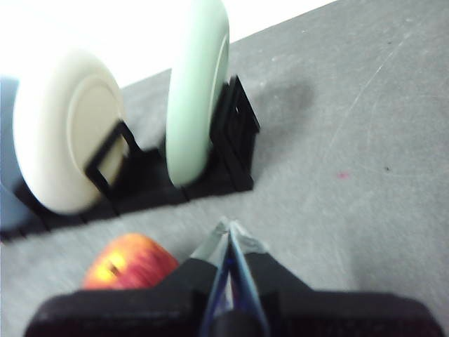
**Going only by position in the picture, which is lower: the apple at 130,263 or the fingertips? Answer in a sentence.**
The apple at 130,263 is lower in the picture.

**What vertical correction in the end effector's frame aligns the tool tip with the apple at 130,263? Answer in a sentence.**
The up/down offset of the apple at 130,263 from the tool axis, in the gripper frame, is 7.8 centimeters down.

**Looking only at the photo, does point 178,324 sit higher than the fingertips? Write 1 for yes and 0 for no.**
0.

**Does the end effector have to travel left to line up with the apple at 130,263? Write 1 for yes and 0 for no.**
1

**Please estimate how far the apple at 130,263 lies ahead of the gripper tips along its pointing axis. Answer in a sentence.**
Measured along the approach axis, the fingertips are short of the apple at 130,263 by 7.8 centimeters.

